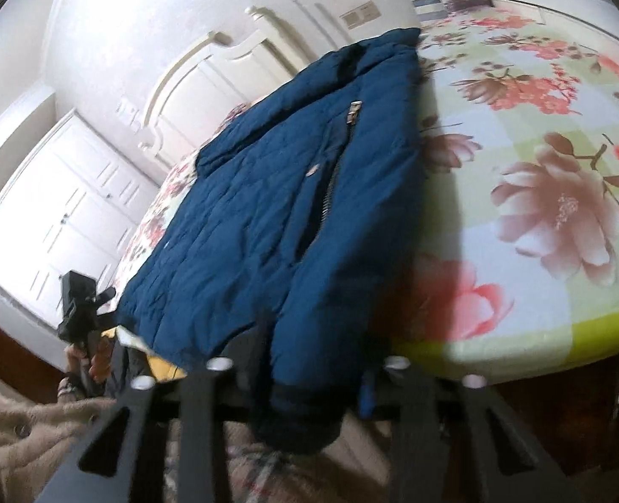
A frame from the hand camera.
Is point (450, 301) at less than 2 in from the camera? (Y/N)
N
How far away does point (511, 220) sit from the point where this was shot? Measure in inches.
4 in
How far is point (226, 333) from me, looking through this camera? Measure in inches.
6 in
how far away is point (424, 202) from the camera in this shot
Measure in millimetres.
142 mm
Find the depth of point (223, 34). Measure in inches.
39 in
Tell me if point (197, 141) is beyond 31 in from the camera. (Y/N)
Y
